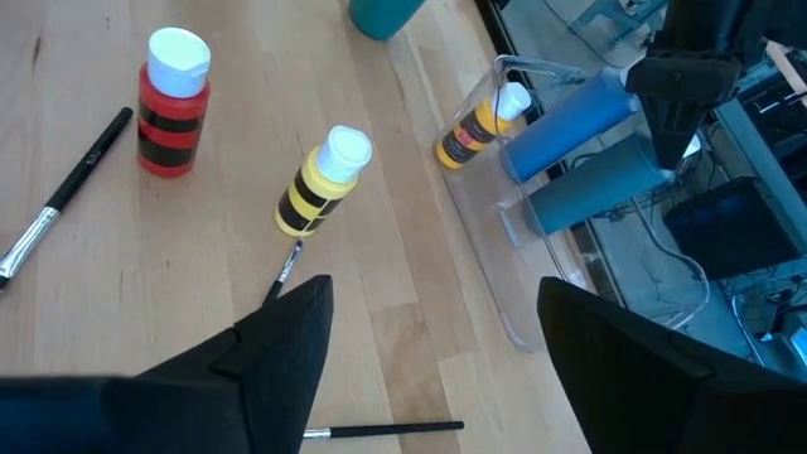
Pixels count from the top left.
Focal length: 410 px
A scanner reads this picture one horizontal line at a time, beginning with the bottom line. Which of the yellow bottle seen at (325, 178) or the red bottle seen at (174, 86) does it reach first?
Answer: the yellow bottle
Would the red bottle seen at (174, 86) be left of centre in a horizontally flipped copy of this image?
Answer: no
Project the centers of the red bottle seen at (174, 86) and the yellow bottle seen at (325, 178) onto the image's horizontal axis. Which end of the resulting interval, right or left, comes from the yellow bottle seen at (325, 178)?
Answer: right
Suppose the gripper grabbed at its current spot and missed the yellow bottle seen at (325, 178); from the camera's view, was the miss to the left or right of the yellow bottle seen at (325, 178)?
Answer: right
